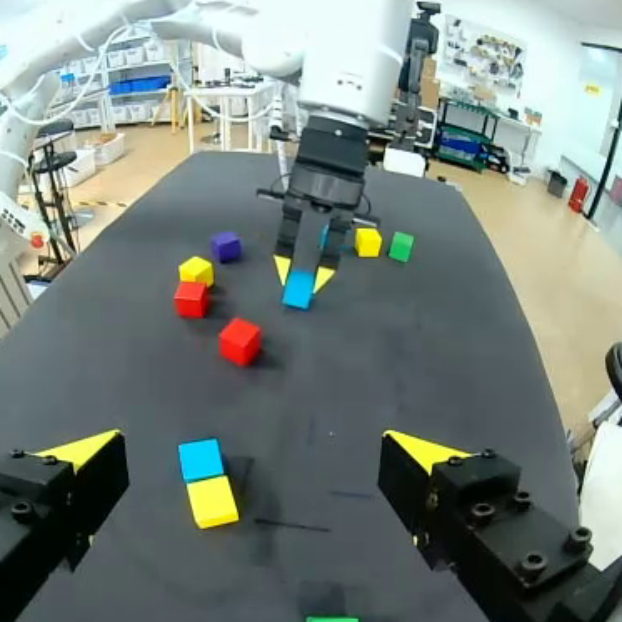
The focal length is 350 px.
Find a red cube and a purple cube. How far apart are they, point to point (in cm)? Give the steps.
Red cube: pixel (242, 337), depth ~ 33.6 cm
Purple cube: pixel (227, 249), depth ~ 46.5 cm
Gap in the image plane ~ 11.3 cm
Depth gap = 46.5 - 33.6 = 12.9 cm
Total distance = sqrt(gap in the image plane**2 + depth gap**2) = sqrt(11.3**2 + 12.9**2) = 17.1 cm
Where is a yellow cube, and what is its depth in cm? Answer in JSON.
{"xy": [212, 501], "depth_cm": 22.0}
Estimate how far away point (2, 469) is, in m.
0.061
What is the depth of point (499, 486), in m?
0.060
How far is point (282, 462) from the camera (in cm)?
27.4
